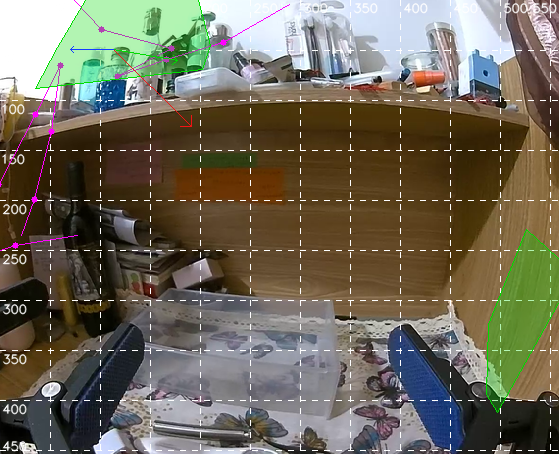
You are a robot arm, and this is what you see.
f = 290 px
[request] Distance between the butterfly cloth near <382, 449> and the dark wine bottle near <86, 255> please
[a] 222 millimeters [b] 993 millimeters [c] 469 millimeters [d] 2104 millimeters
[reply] c
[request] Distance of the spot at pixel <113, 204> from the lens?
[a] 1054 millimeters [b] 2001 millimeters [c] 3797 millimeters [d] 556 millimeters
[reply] d
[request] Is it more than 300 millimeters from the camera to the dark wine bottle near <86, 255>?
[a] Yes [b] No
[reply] a
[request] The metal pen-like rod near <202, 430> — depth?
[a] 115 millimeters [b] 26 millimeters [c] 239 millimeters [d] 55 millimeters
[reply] c
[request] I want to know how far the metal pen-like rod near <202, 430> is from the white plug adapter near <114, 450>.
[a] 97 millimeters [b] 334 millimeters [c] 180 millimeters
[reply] a
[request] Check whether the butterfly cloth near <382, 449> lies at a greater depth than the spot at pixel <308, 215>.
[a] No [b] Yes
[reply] a
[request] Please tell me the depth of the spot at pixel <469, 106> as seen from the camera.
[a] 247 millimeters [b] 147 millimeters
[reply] a
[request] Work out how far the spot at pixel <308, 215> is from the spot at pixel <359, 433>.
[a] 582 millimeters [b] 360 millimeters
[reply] b
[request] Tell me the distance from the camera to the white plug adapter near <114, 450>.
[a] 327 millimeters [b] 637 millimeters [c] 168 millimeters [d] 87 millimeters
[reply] c
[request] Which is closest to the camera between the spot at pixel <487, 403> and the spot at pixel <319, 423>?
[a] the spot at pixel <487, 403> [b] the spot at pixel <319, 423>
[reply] a
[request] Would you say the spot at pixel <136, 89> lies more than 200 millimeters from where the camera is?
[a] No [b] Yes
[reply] b
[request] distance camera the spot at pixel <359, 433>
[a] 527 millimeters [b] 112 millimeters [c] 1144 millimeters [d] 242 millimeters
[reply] d
